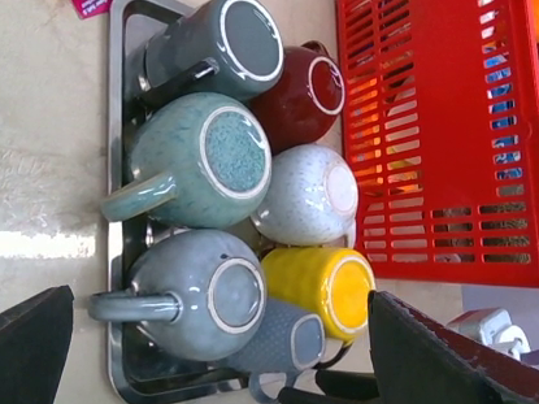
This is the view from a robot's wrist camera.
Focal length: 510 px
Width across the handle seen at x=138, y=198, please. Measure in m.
Something like 0.02 meters.
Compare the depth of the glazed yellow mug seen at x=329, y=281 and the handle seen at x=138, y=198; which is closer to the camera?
The handle sits closer.
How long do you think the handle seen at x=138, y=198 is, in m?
Roughly 0.05 meters.
